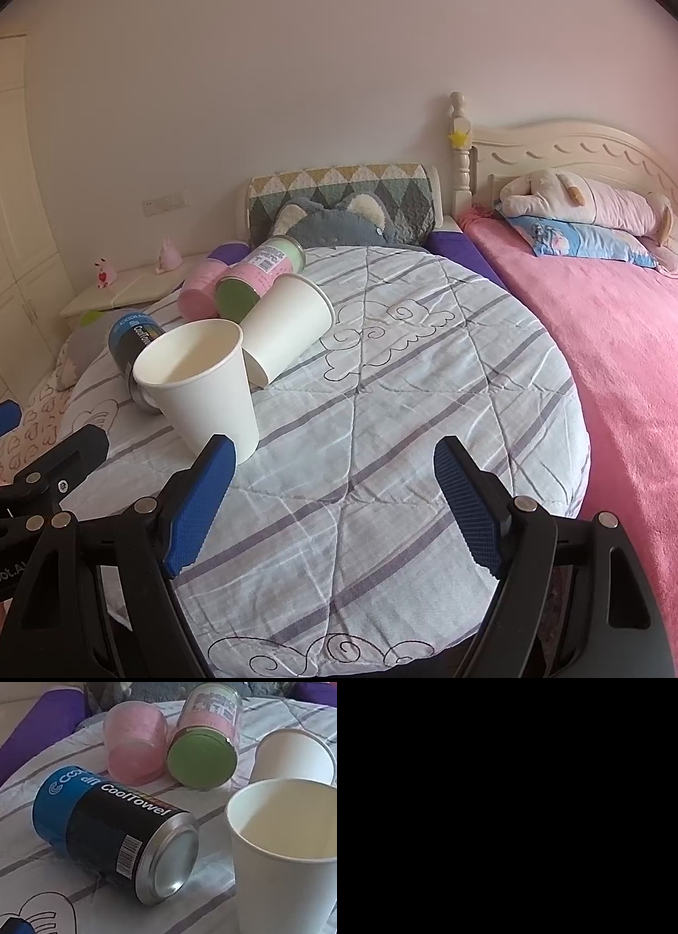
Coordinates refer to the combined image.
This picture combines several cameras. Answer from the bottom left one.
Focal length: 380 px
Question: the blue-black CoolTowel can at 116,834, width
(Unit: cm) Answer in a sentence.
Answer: A grasp on the blue-black CoolTowel can at 116,834 requires a jaw opening of about 5.7 cm.

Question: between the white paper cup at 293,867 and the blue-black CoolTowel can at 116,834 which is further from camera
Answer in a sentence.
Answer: Depth comparison of the white paper cup at 293,867 and the blue-black CoolTowel can at 116,834: the farther is the blue-black CoolTowel can.

